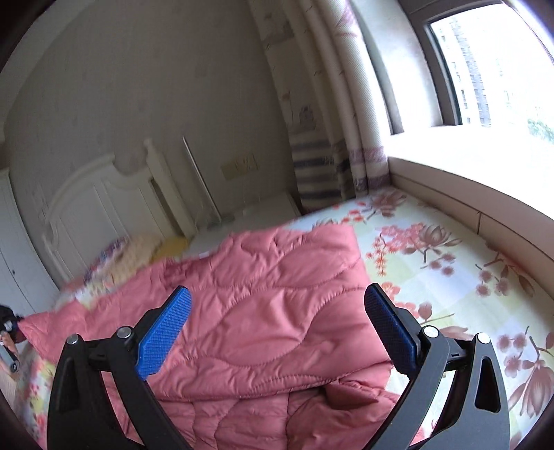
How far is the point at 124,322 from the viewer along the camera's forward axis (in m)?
0.270

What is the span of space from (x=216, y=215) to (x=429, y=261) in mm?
1038

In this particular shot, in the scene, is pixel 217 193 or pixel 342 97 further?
pixel 217 193

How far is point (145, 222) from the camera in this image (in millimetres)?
1090

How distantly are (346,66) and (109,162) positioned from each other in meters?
1.297

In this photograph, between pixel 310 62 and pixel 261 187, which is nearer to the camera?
pixel 310 62

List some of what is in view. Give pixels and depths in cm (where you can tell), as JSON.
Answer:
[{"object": "striped curtain", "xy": [319, 166], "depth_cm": 74.7}, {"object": "white headboard", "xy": [97, 201], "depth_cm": 100.0}, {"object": "window", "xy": [485, 69]}, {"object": "flowered sheet", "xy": [450, 277], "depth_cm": 17.5}, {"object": "low ledge", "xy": [485, 208]}, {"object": "garment", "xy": [263, 312], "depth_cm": 18.4}]

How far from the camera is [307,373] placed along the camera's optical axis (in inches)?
4.73

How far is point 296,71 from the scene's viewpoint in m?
0.620

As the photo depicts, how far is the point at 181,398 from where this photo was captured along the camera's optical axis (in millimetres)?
131

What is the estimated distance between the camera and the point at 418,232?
0.261 meters

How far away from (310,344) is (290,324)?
2.6 cm

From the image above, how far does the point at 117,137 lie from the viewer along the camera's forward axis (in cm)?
90.7

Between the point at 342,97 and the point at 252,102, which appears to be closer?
the point at 342,97

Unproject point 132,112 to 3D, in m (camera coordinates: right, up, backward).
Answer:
(-0.826, 0.657, -0.869)

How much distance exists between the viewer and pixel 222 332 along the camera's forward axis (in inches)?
6.99

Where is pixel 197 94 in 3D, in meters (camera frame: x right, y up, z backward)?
(-0.418, 0.692, -0.892)

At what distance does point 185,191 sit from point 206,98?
1.682 feet
